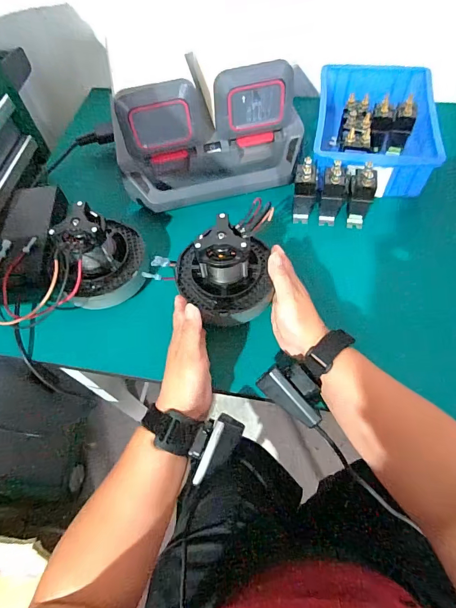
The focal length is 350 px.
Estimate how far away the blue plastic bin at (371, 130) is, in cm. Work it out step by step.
Endpoints: (379, 65), (379, 196)
Physical size ≈ 21.3 cm
Size in pixels = 196 − 65 = 131 px
Distance from the camera = focal length × physical size ÷ size in pixels = 350 × 21.3 ÷ 131 = 56.9 cm
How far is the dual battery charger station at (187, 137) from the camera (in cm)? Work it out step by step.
Endpoints: (113, 133), (304, 133)
Physical size ≈ 27.7 cm
Size in pixels = 304 − 113 = 191 px
Distance from the camera = focal length × physical size ÷ size in pixels = 350 × 27.7 ÷ 191 = 50.8 cm
